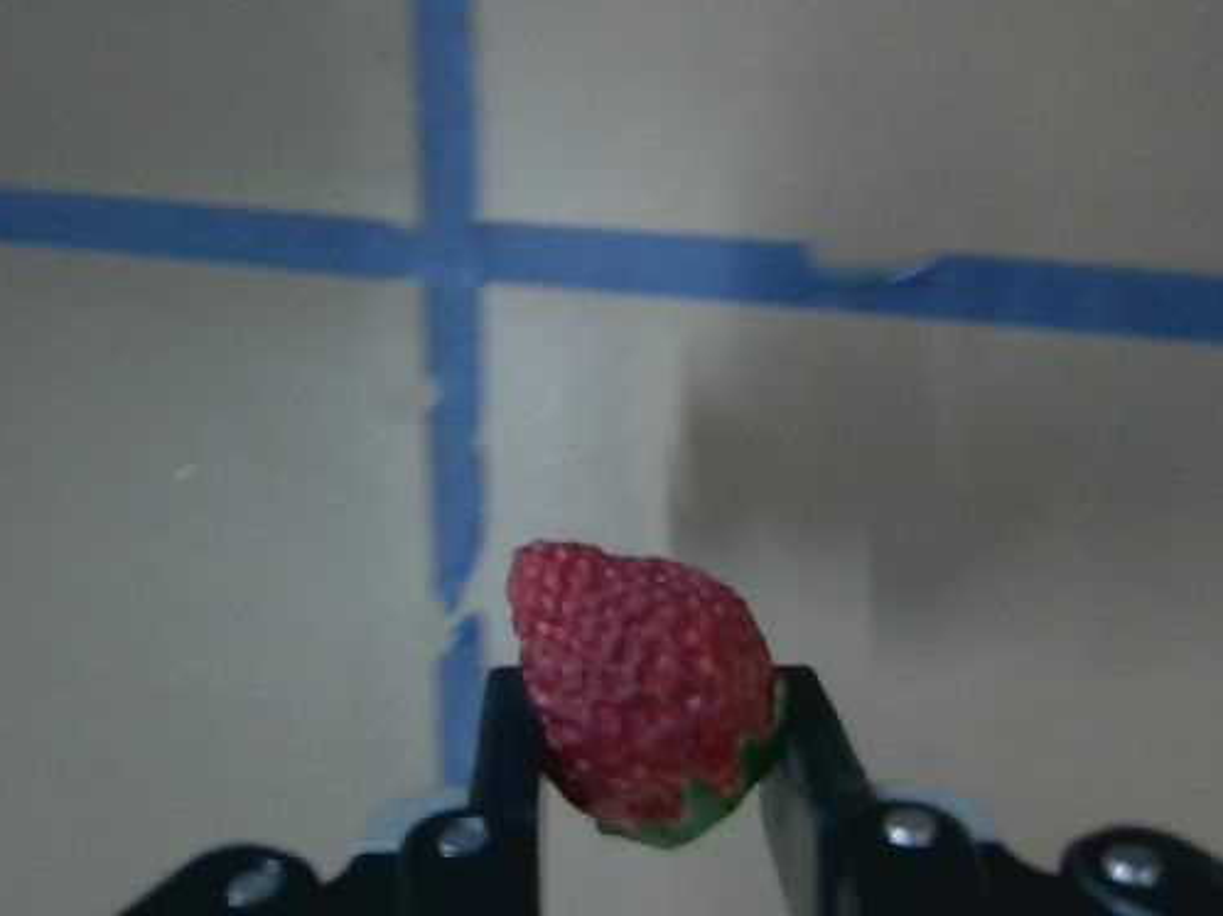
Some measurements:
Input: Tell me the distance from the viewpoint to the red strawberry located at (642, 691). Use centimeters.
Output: 13.0 centimeters
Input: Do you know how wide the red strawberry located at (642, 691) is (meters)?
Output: 0.029 meters
